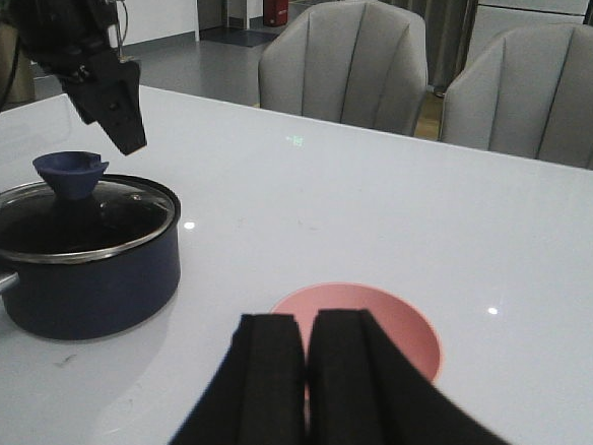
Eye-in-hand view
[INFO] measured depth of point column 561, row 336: 477 millimeters
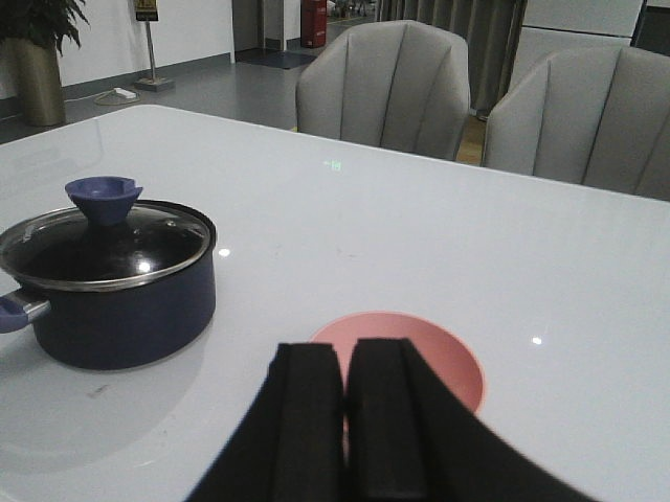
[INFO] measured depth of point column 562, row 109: 1183 millimeters
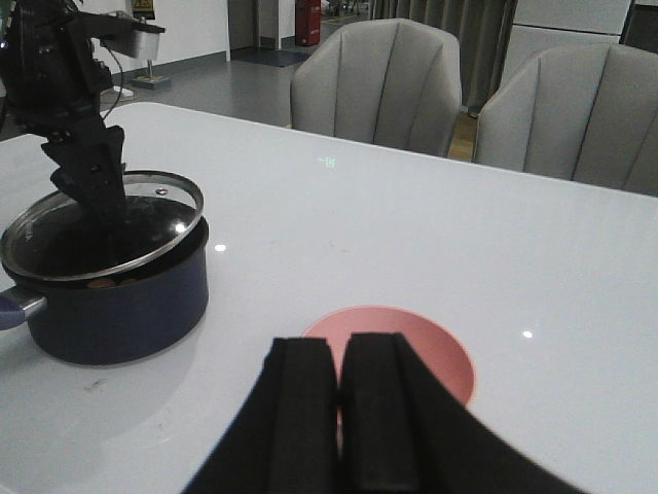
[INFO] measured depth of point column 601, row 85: 1154 millimeters
